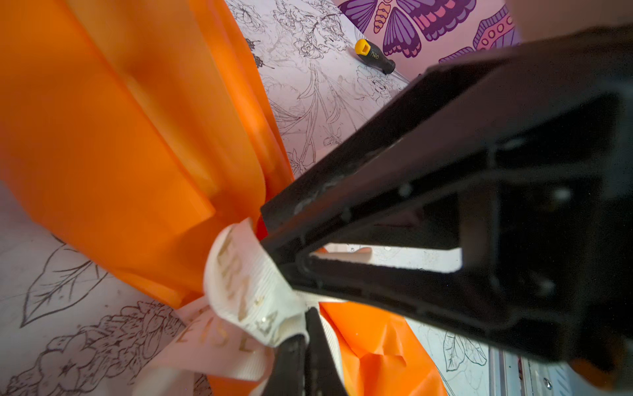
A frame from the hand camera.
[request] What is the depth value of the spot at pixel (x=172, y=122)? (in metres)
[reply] 0.087 metres
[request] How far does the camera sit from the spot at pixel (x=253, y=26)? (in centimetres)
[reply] 29.6 centimetres
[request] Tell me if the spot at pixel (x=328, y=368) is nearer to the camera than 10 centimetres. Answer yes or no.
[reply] yes
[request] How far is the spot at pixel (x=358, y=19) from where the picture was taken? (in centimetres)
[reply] 53.5 centimetres
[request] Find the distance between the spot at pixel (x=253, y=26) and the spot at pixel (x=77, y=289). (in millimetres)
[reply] 316 millimetres
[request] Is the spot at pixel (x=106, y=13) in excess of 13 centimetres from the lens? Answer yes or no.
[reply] no
